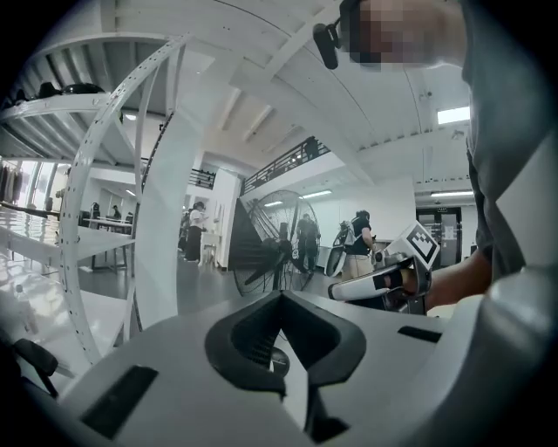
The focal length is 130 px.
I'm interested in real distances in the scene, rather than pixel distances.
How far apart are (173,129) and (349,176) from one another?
3372 mm

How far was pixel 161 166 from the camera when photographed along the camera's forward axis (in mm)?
534

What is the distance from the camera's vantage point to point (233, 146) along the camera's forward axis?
4705 millimetres

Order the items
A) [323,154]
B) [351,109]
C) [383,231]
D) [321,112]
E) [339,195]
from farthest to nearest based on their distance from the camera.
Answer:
[339,195] > [323,154] > [383,231] > [321,112] > [351,109]

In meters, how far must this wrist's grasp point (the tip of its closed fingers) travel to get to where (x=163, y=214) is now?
0.76

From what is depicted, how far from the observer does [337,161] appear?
244.4 centimetres

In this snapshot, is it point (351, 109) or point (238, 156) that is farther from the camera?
point (238, 156)

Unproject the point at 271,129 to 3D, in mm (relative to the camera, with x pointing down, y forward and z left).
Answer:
(-3515, 4268, 273)

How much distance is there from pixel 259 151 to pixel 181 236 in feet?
14.71

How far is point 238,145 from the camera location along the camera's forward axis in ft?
15.67

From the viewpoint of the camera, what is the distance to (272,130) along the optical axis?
14.092ft

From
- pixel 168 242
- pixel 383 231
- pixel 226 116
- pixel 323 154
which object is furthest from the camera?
pixel 226 116

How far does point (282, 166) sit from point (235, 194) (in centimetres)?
207.3

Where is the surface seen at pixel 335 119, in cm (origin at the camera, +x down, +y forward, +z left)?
(-149.0, 148.9, -79.6)

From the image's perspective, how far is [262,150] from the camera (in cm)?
520.2

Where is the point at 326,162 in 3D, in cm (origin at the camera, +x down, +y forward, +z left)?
(-136.1, 266.5, -105.1)

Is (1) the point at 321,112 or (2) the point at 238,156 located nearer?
(1) the point at 321,112

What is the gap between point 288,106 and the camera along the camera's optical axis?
4.033ft

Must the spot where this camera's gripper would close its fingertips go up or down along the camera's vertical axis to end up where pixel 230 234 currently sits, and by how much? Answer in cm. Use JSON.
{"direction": "down", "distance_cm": 15.8}

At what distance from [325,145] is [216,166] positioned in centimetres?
463.5

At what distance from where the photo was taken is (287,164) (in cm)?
387.6

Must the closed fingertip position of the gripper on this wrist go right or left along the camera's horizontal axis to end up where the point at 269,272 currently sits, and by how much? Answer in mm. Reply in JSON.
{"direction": "left", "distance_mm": 61}

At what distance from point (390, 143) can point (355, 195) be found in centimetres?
159.6

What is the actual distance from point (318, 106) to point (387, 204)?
2477 millimetres

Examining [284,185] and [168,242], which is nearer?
[168,242]

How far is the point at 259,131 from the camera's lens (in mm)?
4381

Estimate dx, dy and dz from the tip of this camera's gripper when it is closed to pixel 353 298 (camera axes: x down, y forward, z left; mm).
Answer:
(51, 47, -97)
